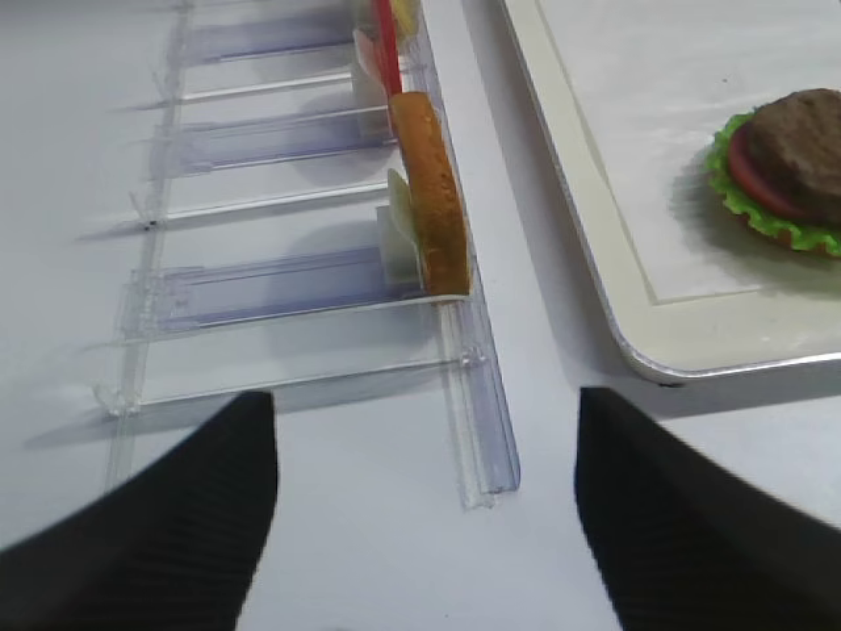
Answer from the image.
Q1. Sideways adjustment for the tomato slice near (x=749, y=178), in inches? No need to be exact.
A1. 6 to the right

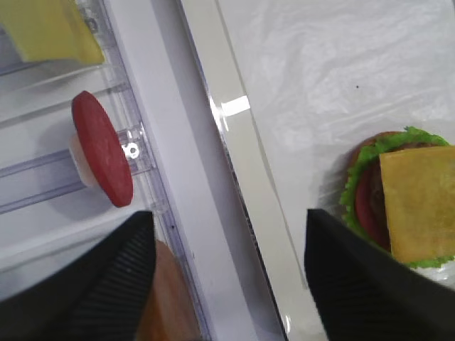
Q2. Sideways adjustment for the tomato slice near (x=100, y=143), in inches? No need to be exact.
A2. 3 to the left

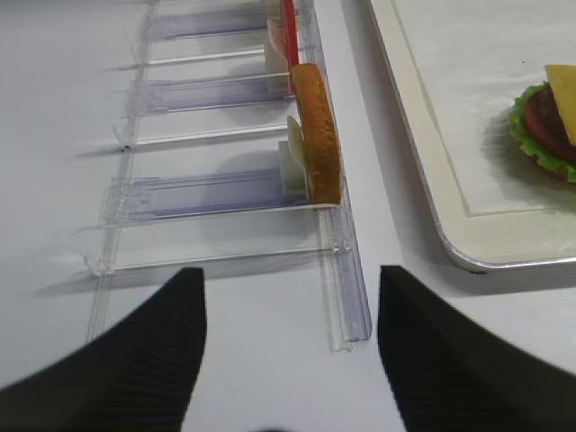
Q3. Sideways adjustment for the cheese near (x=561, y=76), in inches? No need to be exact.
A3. 8 to the right

